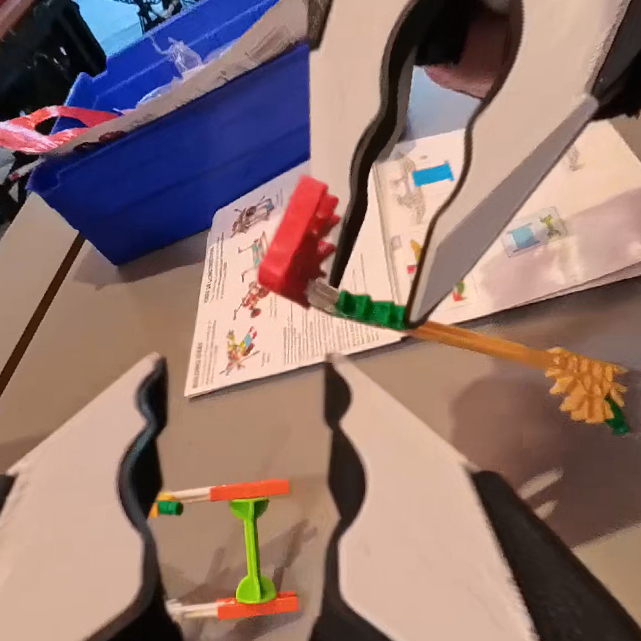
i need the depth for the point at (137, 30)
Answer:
Around 3912 millimeters.
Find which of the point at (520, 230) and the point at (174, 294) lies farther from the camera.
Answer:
The point at (174, 294).
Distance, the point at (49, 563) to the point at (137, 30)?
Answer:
Around 4478 millimeters.
